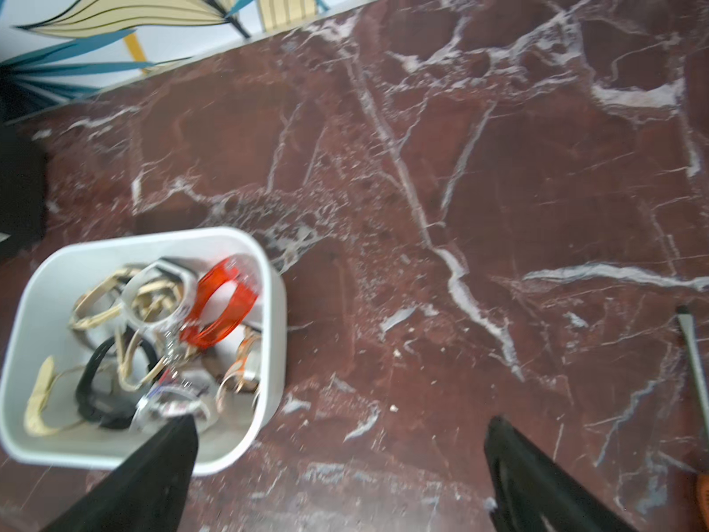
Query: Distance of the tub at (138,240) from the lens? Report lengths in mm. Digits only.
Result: 246
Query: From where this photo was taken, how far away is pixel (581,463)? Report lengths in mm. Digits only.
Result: 221
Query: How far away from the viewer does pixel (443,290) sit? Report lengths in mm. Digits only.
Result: 262
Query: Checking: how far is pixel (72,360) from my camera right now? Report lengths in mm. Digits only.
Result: 285
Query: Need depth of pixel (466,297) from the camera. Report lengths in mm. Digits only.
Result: 258
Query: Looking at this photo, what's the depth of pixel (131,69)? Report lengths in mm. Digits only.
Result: 404
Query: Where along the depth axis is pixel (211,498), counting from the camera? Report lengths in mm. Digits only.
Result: 252
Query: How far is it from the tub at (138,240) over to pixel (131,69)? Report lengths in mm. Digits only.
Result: 318
